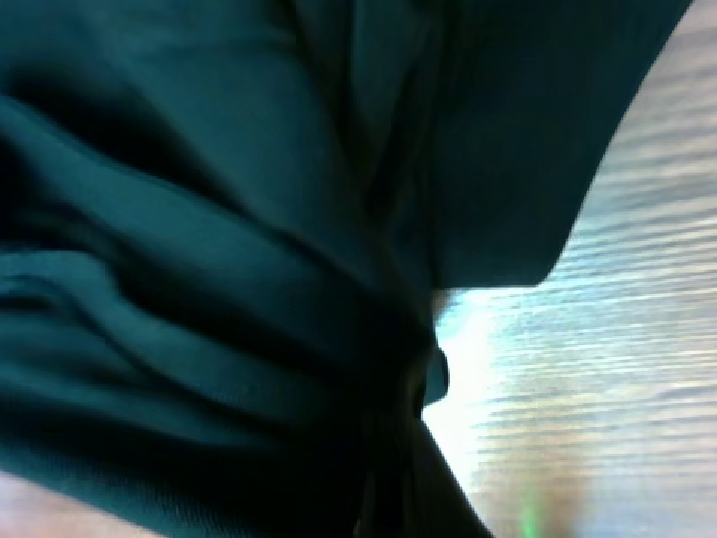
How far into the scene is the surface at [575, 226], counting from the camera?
I'd say 14.8cm.
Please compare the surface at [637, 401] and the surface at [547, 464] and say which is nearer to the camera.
the surface at [637, 401]
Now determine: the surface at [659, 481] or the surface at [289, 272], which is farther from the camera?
The surface at [659, 481] lies farther out.
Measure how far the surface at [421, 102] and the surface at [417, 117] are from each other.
Straight line: 0.4cm.
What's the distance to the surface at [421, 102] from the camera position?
The camera is 12.5cm from the surface at [421, 102].
